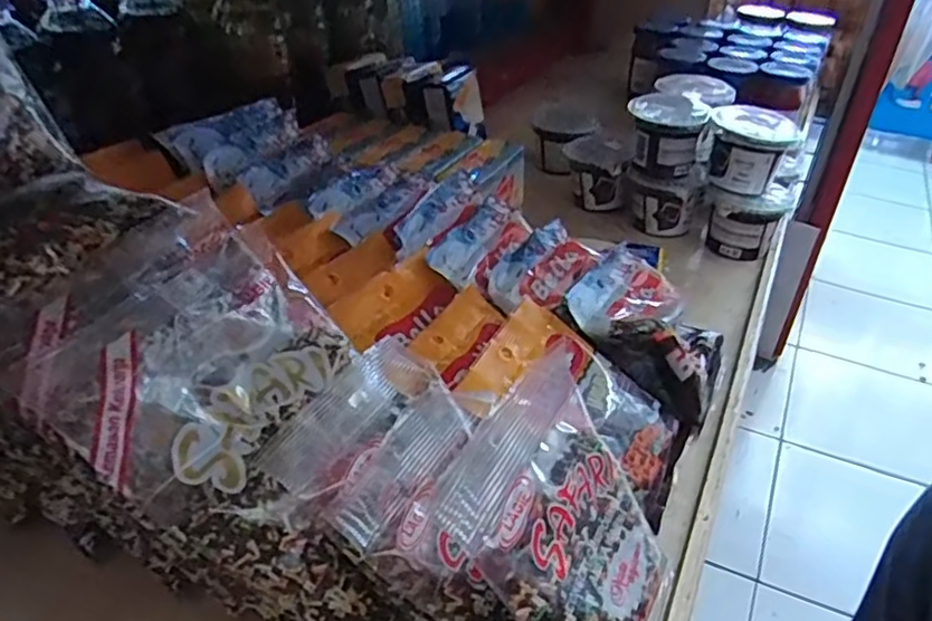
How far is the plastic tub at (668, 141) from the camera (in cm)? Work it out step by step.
Edges: (668, 94), (668, 180)
Real span ≈ 7.4 cm
Apparent span = 180 - 94 = 86 px
Focal length ≈ 660 px
Depth = focal length · real span / apparent span = 660 · 7.4 / 86 = 56.8 cm
